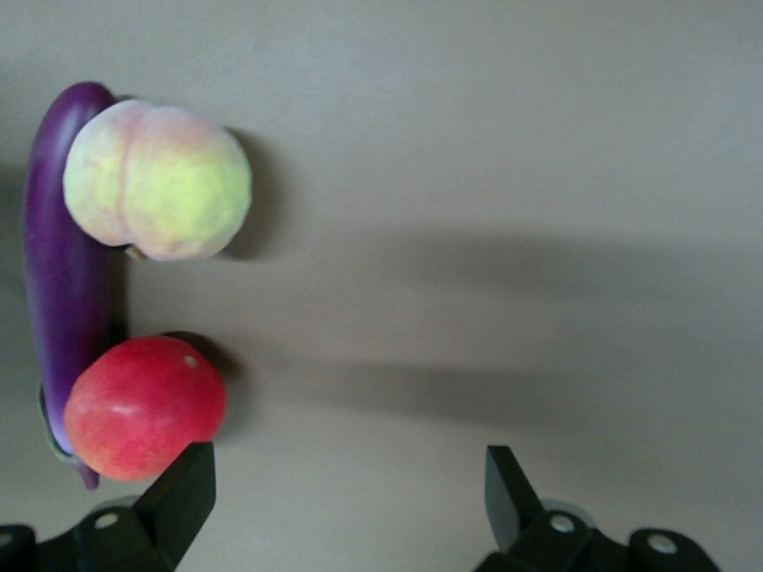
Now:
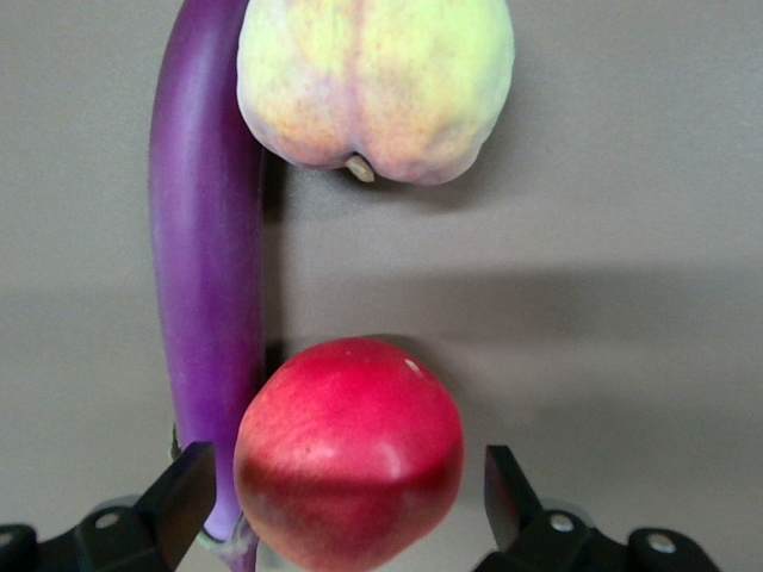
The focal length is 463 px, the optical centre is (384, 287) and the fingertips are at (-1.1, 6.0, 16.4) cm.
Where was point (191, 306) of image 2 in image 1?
[48, 308]
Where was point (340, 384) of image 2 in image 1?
[132, 369]
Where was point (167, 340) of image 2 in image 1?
[34, 326]
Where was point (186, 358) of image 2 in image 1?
[46, 340]
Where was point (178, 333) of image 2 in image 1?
[40, 324]
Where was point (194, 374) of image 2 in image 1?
[52, 350]
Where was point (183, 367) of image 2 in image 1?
[44, 345]
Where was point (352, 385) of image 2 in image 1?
[138, 371]
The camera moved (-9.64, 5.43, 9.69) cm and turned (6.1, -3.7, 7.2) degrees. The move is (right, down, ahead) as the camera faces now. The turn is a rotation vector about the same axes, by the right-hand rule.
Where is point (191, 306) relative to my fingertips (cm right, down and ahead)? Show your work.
Same point in image 1: (48, 308)
Lens distortion: small
Without the rotation = (48, 308) rotated by (-6.1, 3.7, -7.2) degrees = (95, 395)
Shift in x = 95 - 191 = -96 px
Pixels from centre = 95 - 384 = -289 px
Depth = (focal length × move right - pixels from centre × move ahead) / shift = (463 × (-9.64) - (-289) × 9.69) / (-96) = (-4463.32 - (-2800.41)) / (-96) = -1662.91 / (-96) = 17.3 cm
Right of the camera = (x - centre x) × depth / focal length = (191 - 384) × 17.3 / 463 = -7.2 cm
Down from the camera = (y - centre y) × depth / focal length = (306 - 287) × 17.3 / 463 = 0.7 cm
From the fingertips = (right, down, depth) - fingertips = (-7.2, 0.7, 17.3) - (-1.1, 6.0, 16.4) = (-6.1, -5.3, 0.9) cm
Between the fingers? no
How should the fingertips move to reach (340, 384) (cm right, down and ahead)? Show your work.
Same point in image 1: (132, 369)
Lens distortion: small
Without the rotation = (132, 369) rotated by (-6.1, 3.7, -7.2) degrees = (178, 447)
Shift in x = 178 - 340 = -162 px
Pixels from centre = 178 - 384 = -206 px
Depth = (focal length × move right - pixels from centre × move ahead) / shift = (463 × (-9.64) - (-206) × 9.69) / (-162) = (-4463.32 - (-1996.14)) / (-162) = -2467.18 / (-162) = 15.2 cm
Right of the camera = (x - centre x) × depth / focal length = (340 - 384) × 15.2 / 463 = -1.4 cm
Down from the camera = (y - centre y) × depth / focal length = (384 - 287) × 15.2 / 463 = 3.2 cm
From the fingertips = (right, down, depth) - fingertips = (-1.4, 3.2, 15.2) - (-1.1, 6.0, 16.4) = (-0.3, -2.8, -1.2) cm
Between the fingers? no
